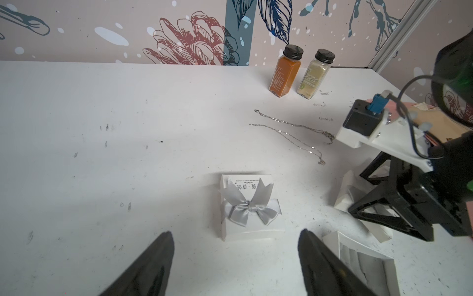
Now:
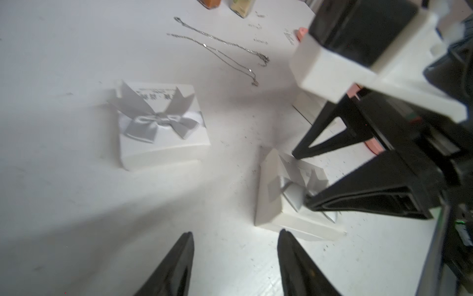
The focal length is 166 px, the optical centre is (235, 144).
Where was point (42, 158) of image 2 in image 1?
[177, 224]
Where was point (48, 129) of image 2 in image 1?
[181, 203]
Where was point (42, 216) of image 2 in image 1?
[176, 268]
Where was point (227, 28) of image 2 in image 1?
[295, 111]
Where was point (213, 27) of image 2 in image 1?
[283, 112]
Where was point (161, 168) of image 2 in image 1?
[244, 242]
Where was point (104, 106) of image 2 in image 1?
[210, 186]
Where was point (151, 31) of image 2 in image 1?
[239, 124]
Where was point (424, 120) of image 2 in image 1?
moved
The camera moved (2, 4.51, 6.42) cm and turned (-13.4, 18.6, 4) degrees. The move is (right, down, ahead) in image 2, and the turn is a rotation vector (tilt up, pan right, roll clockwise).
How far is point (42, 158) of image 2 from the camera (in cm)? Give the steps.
Match in image 1: (177, 224)
Lens distortion: small, but non-square pixels can throw off triangulation
Depth ~ 13.7 cm
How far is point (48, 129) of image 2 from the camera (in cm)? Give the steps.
Match in image 1: (181, 203)
Lens distortion: small
With the camera's turn undone = (181, 203) rotated by (13.4, -18.6, -4) degrees = (121, 174)
Parallax in x = 121 - 48 = 73 px
Pixels from centre = 121 - 235 = -114 px
Depth = (focal length * move right - pixels from centre * move ahead) / parallax = (166 * 2 - (-114) * 6.42) / 73 = (332 - (-731.88)) / 73 = 1063.88 / 73 = 14.6 cm
